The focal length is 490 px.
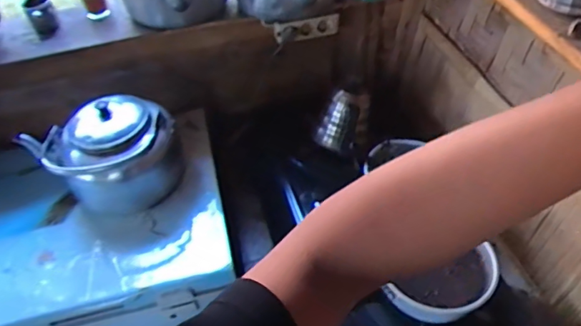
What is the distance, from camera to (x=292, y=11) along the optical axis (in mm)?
1072

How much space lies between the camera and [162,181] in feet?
3.460

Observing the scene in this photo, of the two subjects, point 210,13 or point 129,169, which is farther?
point 210,13

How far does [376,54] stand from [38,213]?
0.963 m

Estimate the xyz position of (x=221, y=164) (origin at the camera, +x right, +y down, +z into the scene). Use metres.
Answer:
(-0.194, 0.003, 1.372)

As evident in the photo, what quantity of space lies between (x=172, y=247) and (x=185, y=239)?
0.034 m

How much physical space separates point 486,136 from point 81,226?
96.4 cm

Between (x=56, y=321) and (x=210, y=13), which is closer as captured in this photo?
(x=56, y=321)

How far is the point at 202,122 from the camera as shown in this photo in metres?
1.316

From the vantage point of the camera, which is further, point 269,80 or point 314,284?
point 269,80

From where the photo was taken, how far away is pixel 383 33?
4.419 feet

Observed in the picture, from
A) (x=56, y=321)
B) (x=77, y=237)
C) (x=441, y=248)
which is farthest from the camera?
(x=77, y=237)

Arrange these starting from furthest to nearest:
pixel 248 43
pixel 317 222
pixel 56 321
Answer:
pixel 248 43 > pixel 56 321 > pixel 317 222

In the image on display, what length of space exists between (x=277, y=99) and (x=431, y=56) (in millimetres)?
415

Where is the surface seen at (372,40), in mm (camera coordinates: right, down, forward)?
(225, -337, 1344)

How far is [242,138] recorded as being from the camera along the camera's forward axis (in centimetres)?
136.3

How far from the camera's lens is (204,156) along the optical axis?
45.71 inches

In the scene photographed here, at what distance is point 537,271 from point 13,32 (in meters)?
1.238

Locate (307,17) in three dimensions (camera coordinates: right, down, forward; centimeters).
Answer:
(3.9, -34.0, 113.8)

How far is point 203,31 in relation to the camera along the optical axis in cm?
114.8

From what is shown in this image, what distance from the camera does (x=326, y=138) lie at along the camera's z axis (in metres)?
1.127

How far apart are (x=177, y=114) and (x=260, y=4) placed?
0.390m

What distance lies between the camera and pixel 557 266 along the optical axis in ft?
2.972
